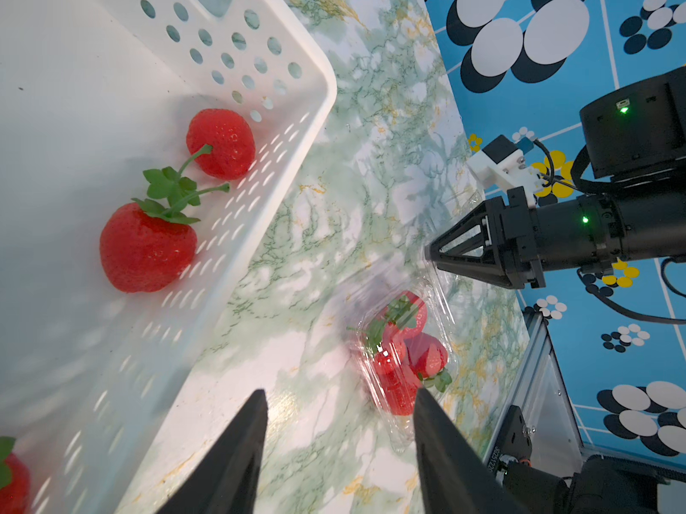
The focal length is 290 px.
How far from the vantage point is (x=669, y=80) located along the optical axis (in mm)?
199

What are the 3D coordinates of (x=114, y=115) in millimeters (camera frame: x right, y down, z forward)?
(-127, -74, 152)

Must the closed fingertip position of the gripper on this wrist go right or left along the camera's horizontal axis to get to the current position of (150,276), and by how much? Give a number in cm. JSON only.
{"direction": "left", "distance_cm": 9.2}

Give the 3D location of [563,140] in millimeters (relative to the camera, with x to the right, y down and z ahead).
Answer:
(355, -177, 468)

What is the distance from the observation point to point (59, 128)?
13.7 cm

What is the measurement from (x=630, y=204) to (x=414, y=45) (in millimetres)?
326

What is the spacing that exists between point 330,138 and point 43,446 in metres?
0.259

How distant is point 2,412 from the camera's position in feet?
0.385

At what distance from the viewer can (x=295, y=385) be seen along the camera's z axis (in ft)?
0.690

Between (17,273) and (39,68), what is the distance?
0.311 ft

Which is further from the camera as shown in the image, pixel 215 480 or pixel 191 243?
pixel 191 243

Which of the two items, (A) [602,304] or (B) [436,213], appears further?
(A) [602,304]

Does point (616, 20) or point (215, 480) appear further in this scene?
point (616, 20)

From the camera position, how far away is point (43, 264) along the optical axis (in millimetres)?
129

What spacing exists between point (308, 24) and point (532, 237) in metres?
0.270

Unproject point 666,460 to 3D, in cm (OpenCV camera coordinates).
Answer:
(57.0, 33.9, 54.5)

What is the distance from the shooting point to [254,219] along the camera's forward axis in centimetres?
12.5

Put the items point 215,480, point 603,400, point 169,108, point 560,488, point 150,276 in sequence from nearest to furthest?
point 215,480 < point 150,276 < point 169,108 < point 560,488 < point 603,400

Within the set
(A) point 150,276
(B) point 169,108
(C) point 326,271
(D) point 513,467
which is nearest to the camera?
(A) point 150,276

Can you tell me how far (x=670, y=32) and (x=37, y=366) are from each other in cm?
68.0

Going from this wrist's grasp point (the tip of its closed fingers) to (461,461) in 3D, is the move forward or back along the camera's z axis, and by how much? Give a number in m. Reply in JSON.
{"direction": "back", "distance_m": 0.029}

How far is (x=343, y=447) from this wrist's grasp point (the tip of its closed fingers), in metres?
0.163

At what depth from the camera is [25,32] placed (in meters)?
0.131

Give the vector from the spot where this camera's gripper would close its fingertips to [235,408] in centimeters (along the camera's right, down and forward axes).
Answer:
(-6.4, 4.2, 8.3)

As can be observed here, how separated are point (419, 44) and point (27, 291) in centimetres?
49.2

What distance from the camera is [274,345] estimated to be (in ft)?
0.667

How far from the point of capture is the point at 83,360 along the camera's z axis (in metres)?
0.136
